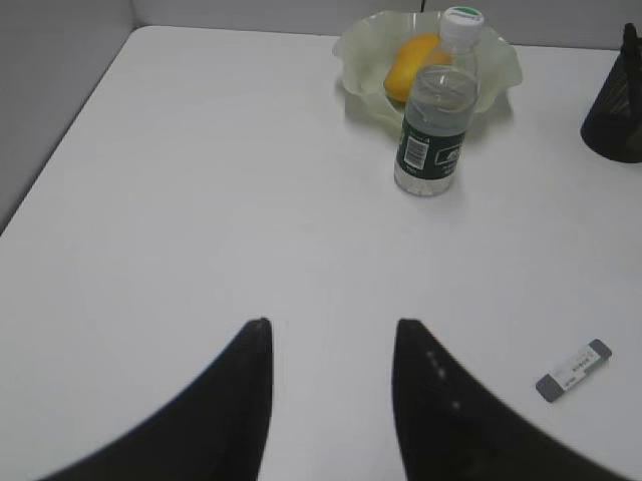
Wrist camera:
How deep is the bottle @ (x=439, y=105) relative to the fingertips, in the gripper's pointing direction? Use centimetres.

32.0 centimetres

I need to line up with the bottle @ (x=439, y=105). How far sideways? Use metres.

right: 0.094 metres

